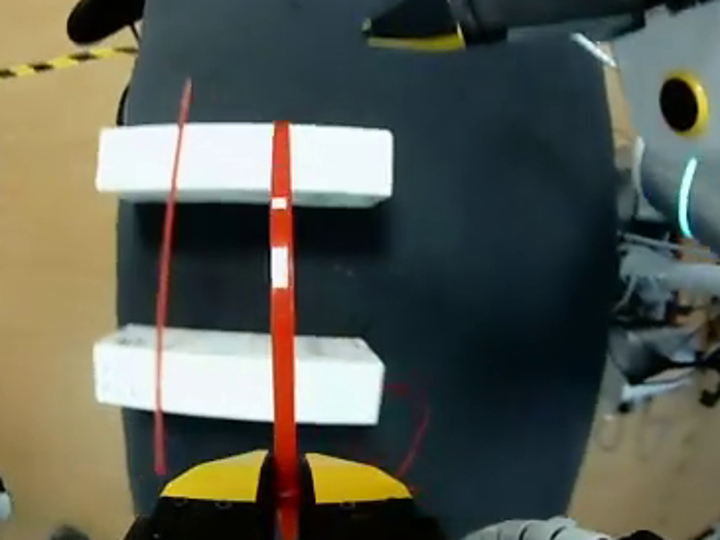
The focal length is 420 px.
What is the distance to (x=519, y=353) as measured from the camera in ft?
1.737

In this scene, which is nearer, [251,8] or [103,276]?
[251,8]

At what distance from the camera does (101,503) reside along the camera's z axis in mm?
1145

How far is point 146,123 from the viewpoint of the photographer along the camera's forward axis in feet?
1.430

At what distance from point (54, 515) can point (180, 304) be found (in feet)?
4.940

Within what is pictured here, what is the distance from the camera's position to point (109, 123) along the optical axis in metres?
1.115

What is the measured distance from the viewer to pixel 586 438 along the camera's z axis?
55.9 cm

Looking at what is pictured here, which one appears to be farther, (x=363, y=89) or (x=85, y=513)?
(x=85, y=513)

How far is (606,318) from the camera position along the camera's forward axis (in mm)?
553

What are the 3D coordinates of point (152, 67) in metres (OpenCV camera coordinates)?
(-0.250, -0.258, 0.433)

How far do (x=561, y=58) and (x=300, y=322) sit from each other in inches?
21.46

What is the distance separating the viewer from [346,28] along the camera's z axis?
1.554 ft

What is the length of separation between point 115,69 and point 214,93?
1023 mm

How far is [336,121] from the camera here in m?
0.476

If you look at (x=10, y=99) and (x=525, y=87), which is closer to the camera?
(x=525, y=87)

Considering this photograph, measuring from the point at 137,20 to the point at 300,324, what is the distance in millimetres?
681

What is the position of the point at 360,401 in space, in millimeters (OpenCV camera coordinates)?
(2, 123, 379)
